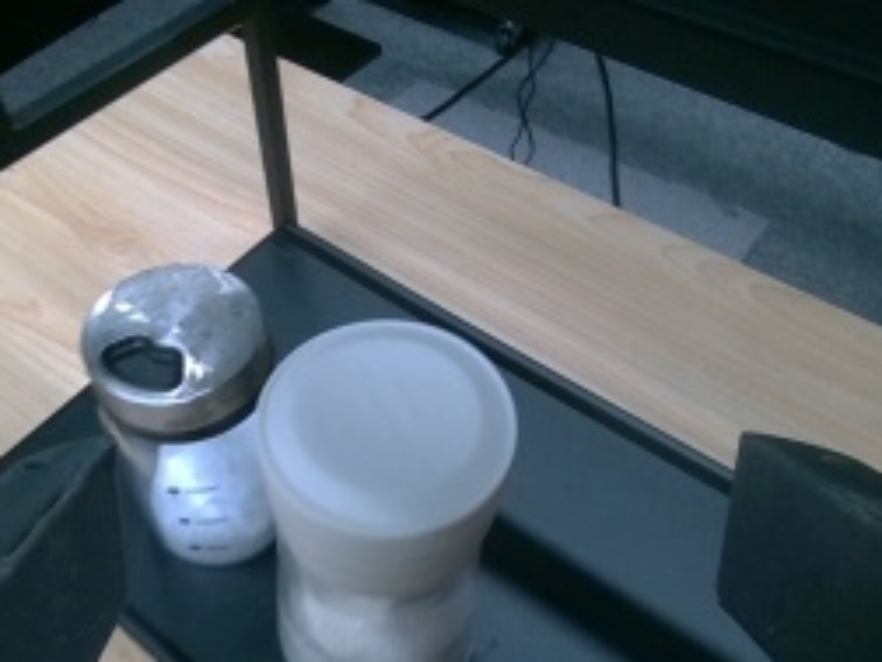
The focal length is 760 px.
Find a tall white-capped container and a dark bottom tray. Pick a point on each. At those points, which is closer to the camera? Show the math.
Tall white-capped container: pixel (379, 509), depth ~ 14.9 cm
Dark bottom tray: pixel (628, 579), depth ~ 28.0 cm
Depths: 14.9 < 28.0
Closer to the camera: tall white-capped container
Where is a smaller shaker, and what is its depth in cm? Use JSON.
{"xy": [187, 411], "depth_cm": 20.8}
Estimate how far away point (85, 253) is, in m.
0.40
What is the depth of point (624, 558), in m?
0.28
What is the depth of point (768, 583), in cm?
8.7
